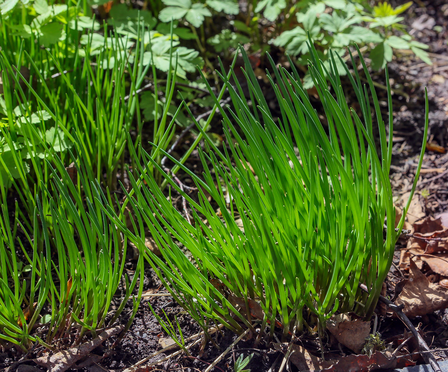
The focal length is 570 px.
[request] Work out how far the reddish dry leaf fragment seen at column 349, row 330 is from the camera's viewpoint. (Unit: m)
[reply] approximately 0.431 meters
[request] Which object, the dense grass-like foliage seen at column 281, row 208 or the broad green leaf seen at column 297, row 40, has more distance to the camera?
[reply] the broad green leaf
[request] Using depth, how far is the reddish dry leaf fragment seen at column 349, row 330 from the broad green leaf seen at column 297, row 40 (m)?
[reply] approximately 0.348 meters
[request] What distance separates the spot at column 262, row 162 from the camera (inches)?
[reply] approximately 15.6 inches
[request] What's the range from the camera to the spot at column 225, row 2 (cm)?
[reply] approximately 67.3 centimeters
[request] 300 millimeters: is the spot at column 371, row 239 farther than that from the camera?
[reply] yes
